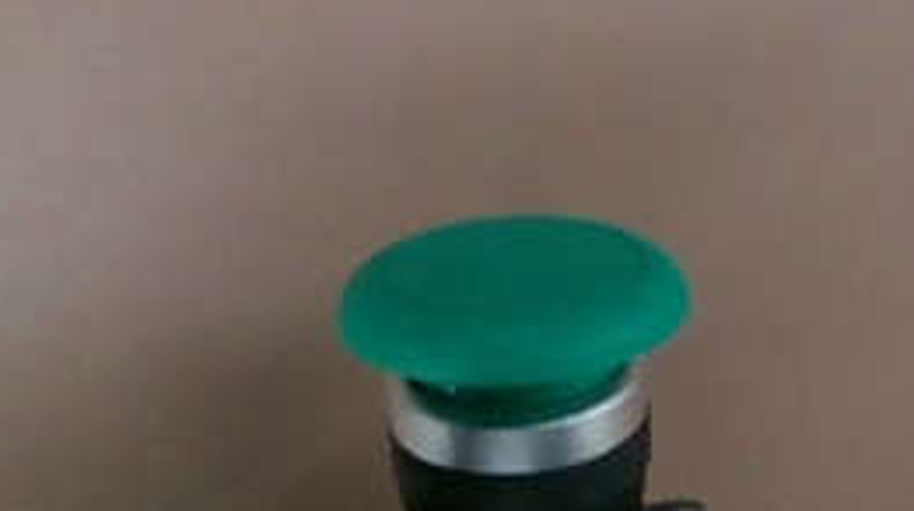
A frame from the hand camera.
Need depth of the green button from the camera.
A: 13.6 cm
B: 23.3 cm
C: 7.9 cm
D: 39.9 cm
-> A
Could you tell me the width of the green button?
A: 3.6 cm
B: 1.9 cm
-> A
